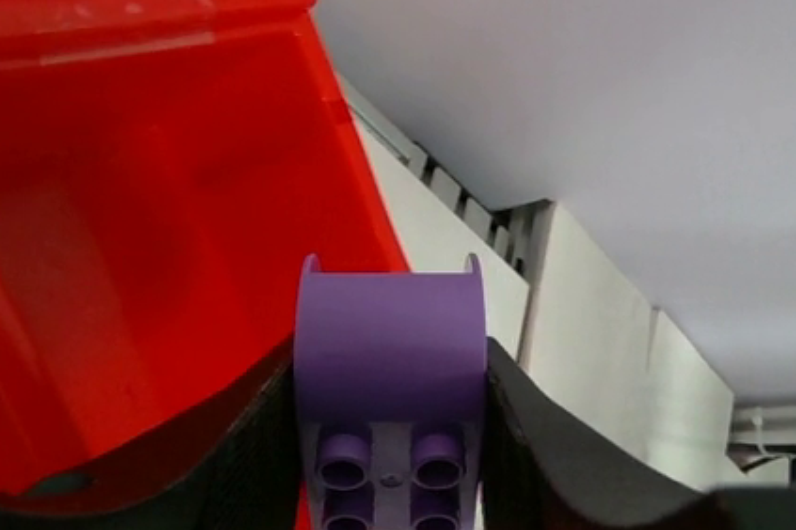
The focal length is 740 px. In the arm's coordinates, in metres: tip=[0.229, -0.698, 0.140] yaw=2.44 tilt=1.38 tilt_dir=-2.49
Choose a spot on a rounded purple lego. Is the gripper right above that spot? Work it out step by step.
Rounded purple lego: pixel (386, 403)
Going straight down, the gripper lands at: (124, 414)
Offset right in the image ~ -0.017 m, after correcting for the viewing angle (in raw pixels, the point is right of the landing spot)
Offset up in the image ~ -0.016 m
Image right, in the arm's axes = (cos(yaw), sin(yaw)) = (cos(2.44), sin(2.44)) = (-0.764, 0.645)
Image up, in the arm's axes = (-sin(yaw), cos(yaw)) = (-0.645, -0.764)
Move = offset right * image right + offset up * image up = -0.017 * (-0.764, 0.645) + (-0.016) * (-0.645, -0.764) = (0.023, 0.001) m
New position = tip + move = (0.229, -0.698) + (0.023, 0.001) = (0.252, -0.697) m
Length of the move = sqrt(0.023**2 + 0.001**2) = 0.023 m
Lined up (within 0.02 m)? 0.023 >= 0.02, so no
